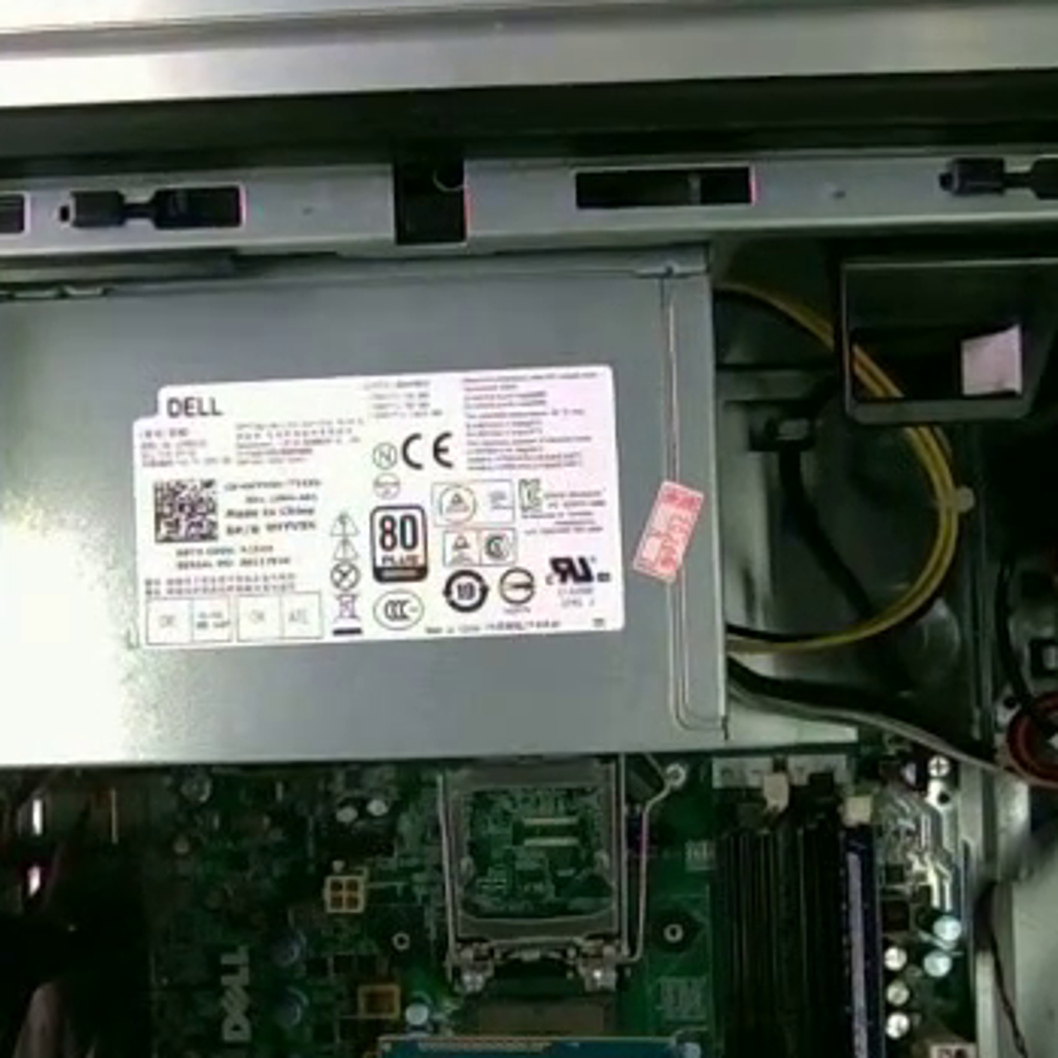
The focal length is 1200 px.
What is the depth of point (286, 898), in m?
0.332
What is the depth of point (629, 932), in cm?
32.9
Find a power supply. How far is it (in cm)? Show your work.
Pixel: (338, 398)
Endpoints: (302, 265), (318, 756)
Size in pixels = √((318 - 302)² + (756 - 265)²) = 491 px
Real size ≈ 7.9 cm
Depth = focal length × real size / size in pixels = 1200 × 7.9 / 491 = 19.3 cm
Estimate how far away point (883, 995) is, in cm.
29.6
